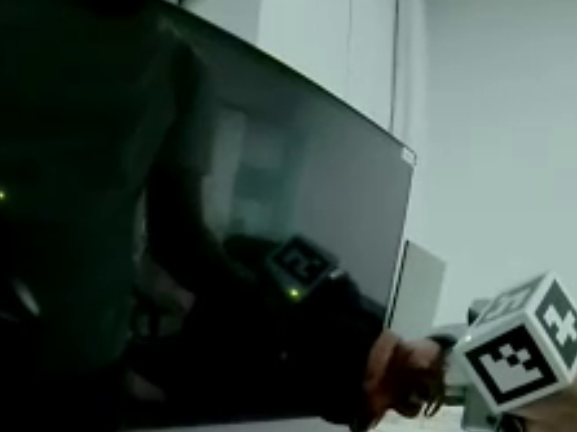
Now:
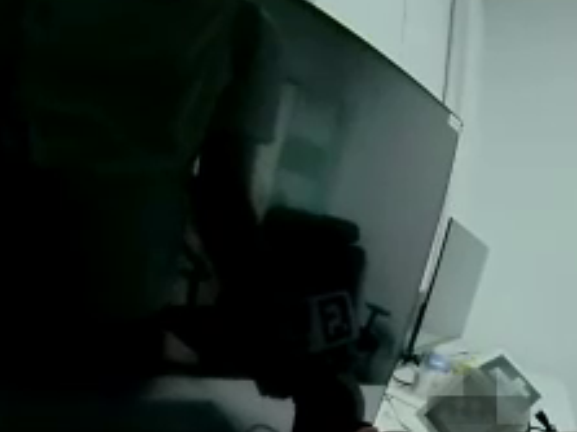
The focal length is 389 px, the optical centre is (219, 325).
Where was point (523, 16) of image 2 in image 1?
[466, 33]
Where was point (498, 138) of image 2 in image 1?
[447, 153]
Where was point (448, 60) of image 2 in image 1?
[394, 83]
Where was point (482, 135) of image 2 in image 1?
[431, 153]
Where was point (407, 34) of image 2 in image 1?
[352, 59]
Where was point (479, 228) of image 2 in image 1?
[435, 246]
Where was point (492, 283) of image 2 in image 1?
[452, 294]
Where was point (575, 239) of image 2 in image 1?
[530, 244]
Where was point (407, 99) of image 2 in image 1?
[359, 131]
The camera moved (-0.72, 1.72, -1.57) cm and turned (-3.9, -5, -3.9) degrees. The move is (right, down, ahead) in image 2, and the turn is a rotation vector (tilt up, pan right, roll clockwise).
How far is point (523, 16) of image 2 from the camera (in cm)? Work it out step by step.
Match in image 1: (466, 33)
Lens distortion: too large to triangulate
Depth: about 128.7 cm
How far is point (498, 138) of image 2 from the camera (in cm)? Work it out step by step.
Match in image 1: (447, 153)
Lens distortion: too large to triangulate
Depth: about 146.8 cm
